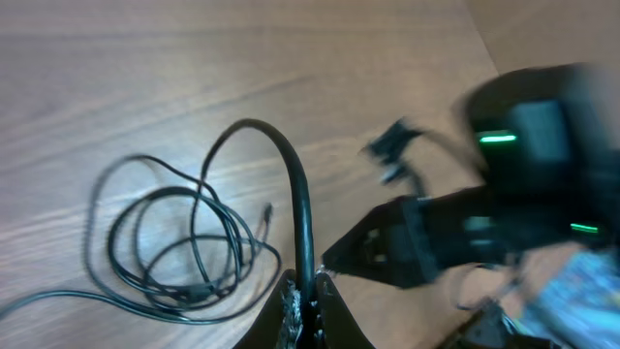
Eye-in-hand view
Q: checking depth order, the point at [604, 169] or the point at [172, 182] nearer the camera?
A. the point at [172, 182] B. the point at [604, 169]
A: B.
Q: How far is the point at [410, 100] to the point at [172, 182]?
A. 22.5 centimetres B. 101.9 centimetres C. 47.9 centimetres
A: C.
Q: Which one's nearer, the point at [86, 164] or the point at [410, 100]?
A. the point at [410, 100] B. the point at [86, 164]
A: B.
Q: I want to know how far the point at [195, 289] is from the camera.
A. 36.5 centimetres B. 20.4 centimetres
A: A.
